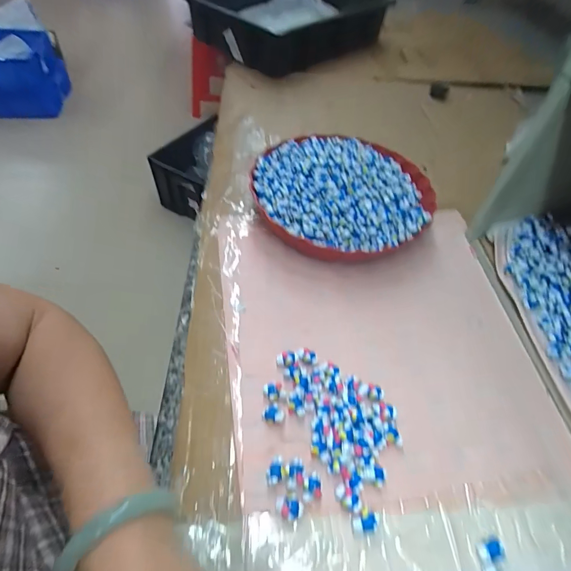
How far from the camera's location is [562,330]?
1.269ft

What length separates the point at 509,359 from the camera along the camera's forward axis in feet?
1.243

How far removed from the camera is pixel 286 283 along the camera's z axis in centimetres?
43.2

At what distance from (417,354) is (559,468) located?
150mm

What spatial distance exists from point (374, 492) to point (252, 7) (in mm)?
1215

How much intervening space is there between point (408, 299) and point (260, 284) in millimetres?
175

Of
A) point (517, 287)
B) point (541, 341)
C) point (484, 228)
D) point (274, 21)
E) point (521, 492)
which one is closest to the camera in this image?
point (521, 492)

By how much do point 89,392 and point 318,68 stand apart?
2.907 ft

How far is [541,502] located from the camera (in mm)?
303

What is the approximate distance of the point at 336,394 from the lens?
340 millimetres

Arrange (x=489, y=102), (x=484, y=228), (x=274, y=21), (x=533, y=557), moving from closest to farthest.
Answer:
1. (x=533, y=557)
2. (x=484, y=228)
3. (x=489, y=102)
4. (x=274, y=21)

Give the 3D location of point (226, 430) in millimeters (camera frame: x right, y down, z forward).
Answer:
(-53, 129, 321)

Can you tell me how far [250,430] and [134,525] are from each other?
0.133 m

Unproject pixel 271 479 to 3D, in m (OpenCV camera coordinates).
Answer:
(-0.012, 0.155, 0.288)

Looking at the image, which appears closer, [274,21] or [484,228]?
[484,228]

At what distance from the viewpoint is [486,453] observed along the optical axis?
1.073ft

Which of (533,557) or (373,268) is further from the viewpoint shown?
(373,268)

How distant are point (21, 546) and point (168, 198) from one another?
1590 mm

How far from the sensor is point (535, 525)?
0.292 metres

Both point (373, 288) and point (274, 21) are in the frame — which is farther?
point (274, 21)

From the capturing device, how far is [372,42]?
99.6cm

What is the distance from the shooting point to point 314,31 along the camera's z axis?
0.875 metres

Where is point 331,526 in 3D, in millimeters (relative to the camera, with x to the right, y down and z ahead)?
(36, 186, 278)
